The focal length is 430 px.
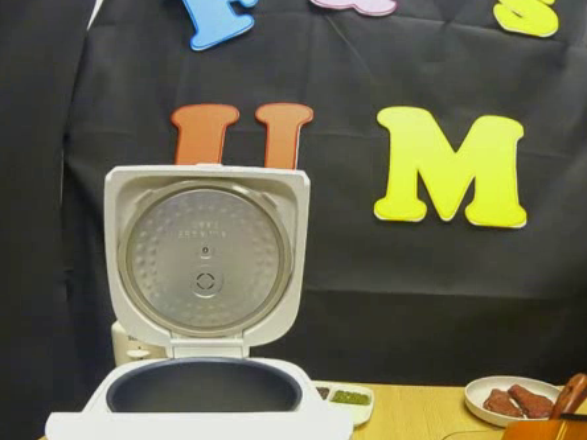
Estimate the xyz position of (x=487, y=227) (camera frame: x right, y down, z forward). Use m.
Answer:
(0.418, 0.008, 0.849)

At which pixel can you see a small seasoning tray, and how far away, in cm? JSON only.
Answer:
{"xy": [347, 401], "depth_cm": 63.2}

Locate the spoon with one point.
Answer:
[575, 393]

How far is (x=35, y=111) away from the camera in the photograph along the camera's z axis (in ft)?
2.63

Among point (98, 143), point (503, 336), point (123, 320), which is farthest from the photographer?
point (98, 143)

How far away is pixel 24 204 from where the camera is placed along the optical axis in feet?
2.56

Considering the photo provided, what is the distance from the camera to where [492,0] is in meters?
0.89

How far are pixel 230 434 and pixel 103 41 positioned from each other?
1.11m

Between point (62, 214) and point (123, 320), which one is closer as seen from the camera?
point (123, 320)

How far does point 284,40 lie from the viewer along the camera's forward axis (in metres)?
0.93

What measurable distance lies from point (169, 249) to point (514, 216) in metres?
0.74

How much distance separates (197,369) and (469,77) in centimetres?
89.6

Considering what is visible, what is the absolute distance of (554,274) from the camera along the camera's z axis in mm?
807

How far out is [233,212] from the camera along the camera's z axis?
1.501 feet

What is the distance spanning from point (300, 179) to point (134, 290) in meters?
0.23

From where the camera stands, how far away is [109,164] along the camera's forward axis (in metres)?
0.91

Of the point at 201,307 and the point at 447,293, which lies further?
the point at 447,293

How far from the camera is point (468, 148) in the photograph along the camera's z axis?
0.87m

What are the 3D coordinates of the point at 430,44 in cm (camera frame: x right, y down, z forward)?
(30.5, -49.7, 90.2)
